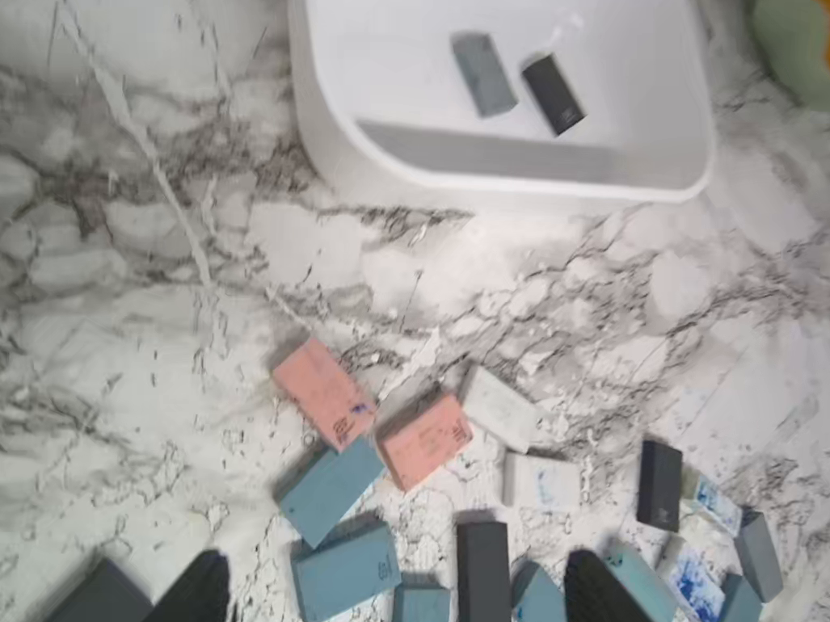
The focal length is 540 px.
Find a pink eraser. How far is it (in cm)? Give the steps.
Location: (340, 412)
Opposite edges: (292, 354), (360, 434)
Span in the image = sqrt((360 - 292)^2 + (434 - 354)^2) = 105 px
Actual span ≈ 4.4 cm
Depth = focal length * actual span / span in the image = 540 * 4.4 / 105 = 22.6 cm
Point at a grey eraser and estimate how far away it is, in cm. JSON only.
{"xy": [755, 544], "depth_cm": 34.4}
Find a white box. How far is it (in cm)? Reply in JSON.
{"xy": [540, 479], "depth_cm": 28.3}
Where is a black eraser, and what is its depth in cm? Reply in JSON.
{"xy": [480, 536], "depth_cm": 26.1}
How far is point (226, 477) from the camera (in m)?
0.224
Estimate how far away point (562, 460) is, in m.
0.291
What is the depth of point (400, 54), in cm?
30.6
